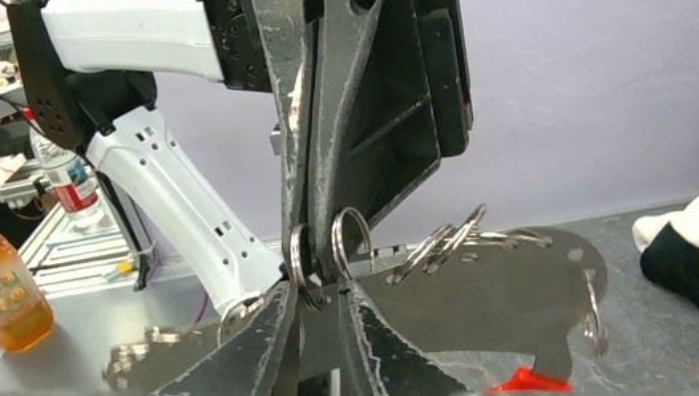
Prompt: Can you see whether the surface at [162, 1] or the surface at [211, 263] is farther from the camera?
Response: the surface at [211, 263]

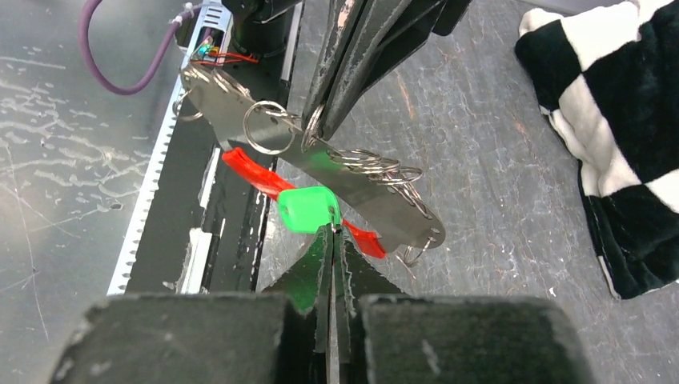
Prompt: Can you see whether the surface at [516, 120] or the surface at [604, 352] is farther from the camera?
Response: the surface at [516, 120]

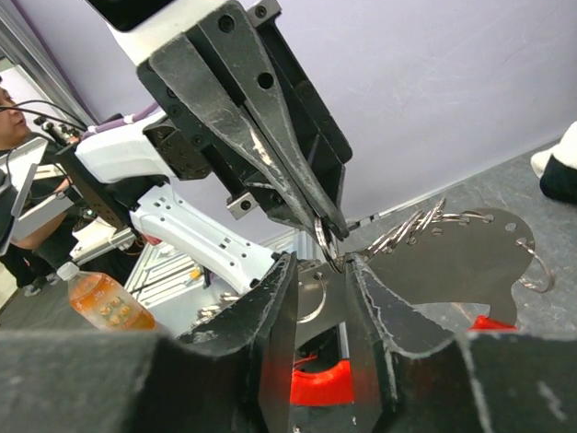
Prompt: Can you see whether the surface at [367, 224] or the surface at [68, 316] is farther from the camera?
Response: the surface at [68, 316]

